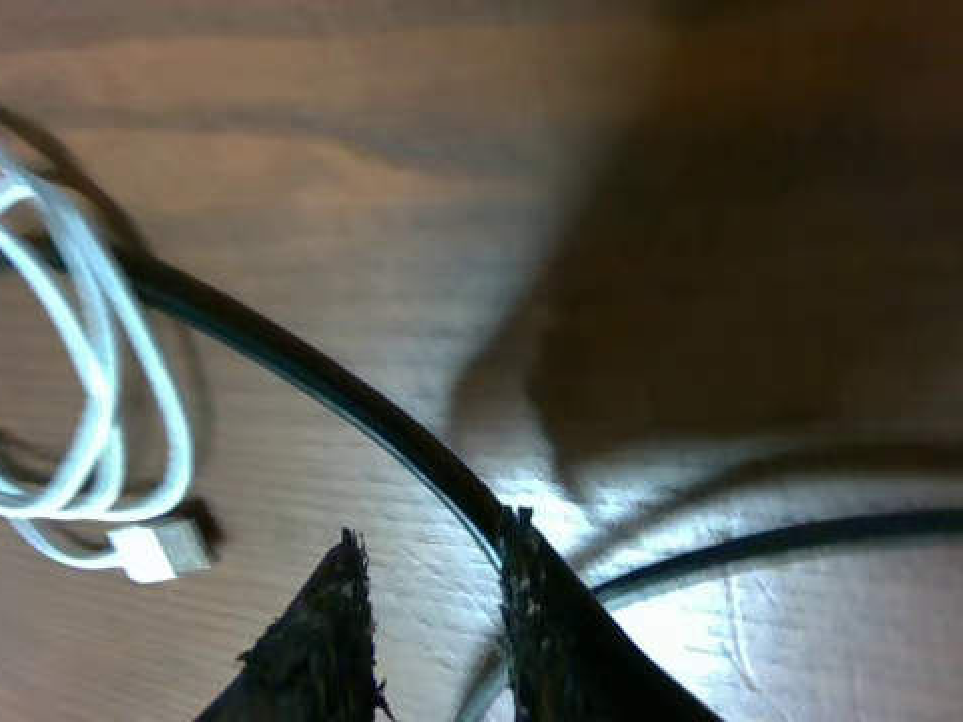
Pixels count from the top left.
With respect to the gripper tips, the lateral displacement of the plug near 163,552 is 5.8cm to the left.
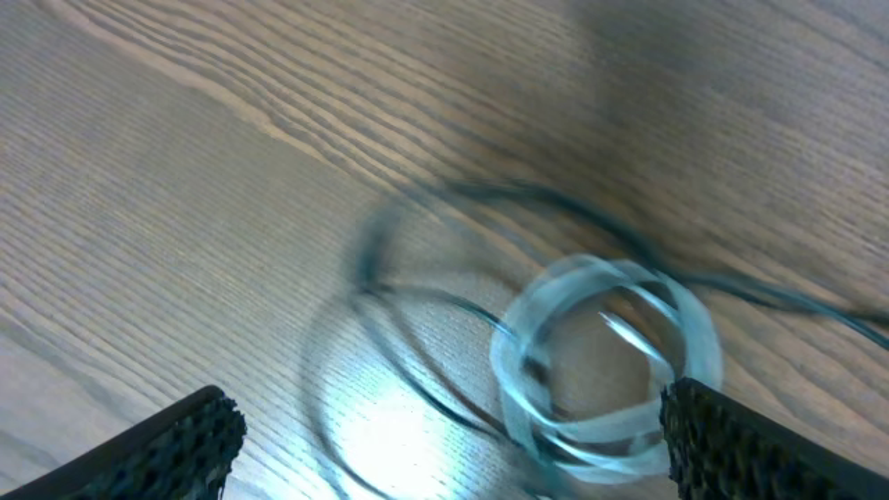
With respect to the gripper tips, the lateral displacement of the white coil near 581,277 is 7.6cm to the right.
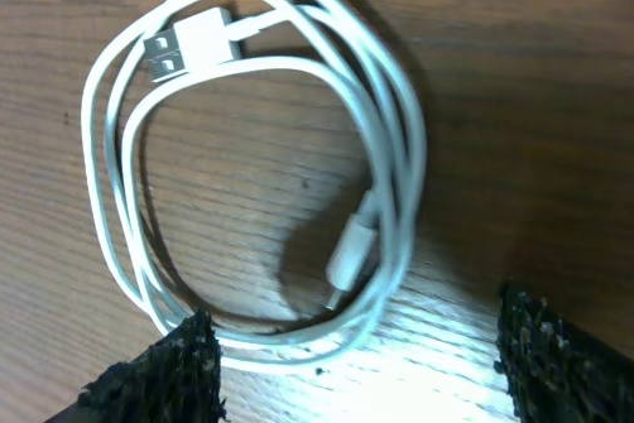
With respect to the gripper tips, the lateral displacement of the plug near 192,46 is 4.2cm to the left.
